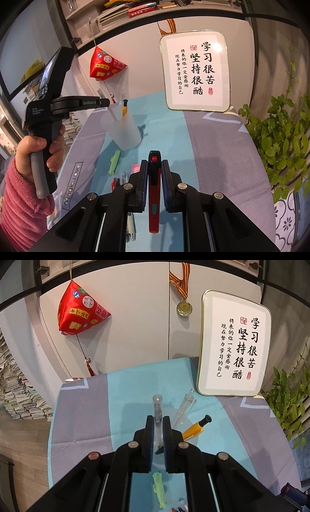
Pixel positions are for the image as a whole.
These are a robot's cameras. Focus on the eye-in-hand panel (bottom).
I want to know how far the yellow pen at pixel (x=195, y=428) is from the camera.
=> 13.2 cm.
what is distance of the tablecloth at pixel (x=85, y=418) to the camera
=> 26.1 cm.
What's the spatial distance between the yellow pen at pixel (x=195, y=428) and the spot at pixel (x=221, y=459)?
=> 7.3 cm.
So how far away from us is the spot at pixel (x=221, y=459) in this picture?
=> 6.0 cm.
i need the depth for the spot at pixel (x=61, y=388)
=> 32.8 cm.
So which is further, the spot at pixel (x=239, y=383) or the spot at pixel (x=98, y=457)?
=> The spot at pixel (x=239, y=383).
